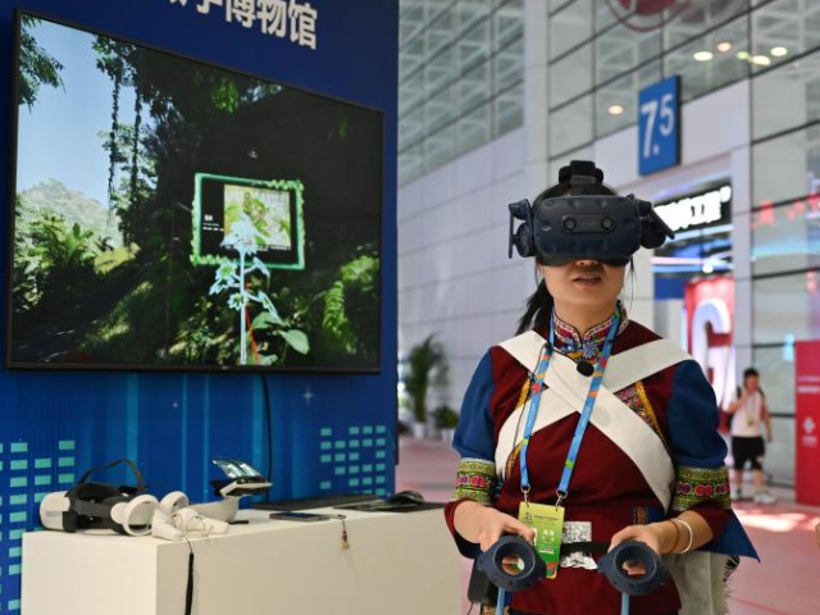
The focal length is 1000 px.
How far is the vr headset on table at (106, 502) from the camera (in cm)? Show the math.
Endpoints: (44, 496), (158, 501)
Real size: about 36.5 cm
Size in pixels = sqrt((158 - 44)^2 + (501 - 496)^2) = 114 px
Distance = focal length * real size / size in pixels = 1000 * 36.5 / 114 = 320.2 cm
